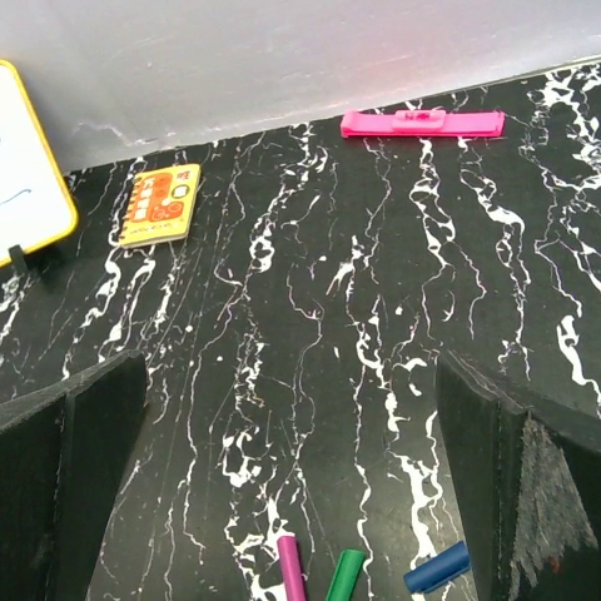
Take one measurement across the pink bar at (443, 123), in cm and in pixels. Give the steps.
Physical size: about 15.9 cm
Opposite edges: (341, 123), (503, 123)
Size in the image = 503 - 341 = 162 px
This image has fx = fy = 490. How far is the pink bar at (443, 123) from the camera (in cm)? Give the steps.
Distance = focal length * physical size / size in the image = 490 * 15.9 / 162 = 48.1 cm
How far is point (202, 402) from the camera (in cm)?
40.0
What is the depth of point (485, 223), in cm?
41.2
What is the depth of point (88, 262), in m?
0.533
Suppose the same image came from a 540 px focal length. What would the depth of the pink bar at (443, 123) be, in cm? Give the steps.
Distance = focal length * physical size / size in the image = 540 * 15.9 / 162 = 53.0 cm
